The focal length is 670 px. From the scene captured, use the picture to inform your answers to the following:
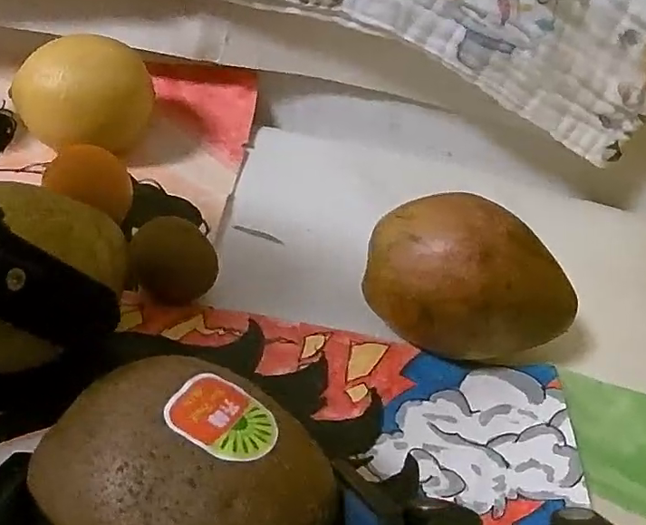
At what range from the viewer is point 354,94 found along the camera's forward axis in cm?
33.5

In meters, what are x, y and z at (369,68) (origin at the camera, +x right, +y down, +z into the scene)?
(0.025, -0.094, 0.322)

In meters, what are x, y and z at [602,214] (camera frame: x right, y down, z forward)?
(0.149, -0.027, 0.337)

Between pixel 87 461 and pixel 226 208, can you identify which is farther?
pixel 226 208

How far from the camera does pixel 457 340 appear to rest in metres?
0.212

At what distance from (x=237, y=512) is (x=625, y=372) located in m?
0.187

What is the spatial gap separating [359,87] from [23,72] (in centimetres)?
16.2

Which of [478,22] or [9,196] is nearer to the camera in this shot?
[9,196]

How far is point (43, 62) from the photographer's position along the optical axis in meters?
0.265

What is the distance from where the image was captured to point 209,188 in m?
0.287

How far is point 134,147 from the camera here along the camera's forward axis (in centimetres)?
30.1

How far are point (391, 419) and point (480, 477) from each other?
3.2cm

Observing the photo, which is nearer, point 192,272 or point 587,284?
point 192,272

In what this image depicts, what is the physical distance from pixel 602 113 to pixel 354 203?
13.0 centimetres

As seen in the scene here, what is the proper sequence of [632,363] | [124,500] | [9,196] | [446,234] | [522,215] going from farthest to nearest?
[522,215] → [632,363] → [446,234] → [9,196] → [124,500]

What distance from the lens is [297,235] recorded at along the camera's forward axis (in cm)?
26.9

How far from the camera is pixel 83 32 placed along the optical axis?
1.003 feet

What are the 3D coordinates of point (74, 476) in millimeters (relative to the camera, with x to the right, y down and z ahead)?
(-41, 36, 105)

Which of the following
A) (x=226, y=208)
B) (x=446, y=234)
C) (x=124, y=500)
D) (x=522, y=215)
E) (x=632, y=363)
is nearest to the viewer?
(x=124, y=500)

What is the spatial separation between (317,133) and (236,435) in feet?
0.820

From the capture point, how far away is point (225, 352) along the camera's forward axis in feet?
0.667

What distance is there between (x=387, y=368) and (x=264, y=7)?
6.79 inches

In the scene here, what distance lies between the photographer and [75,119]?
0.264m
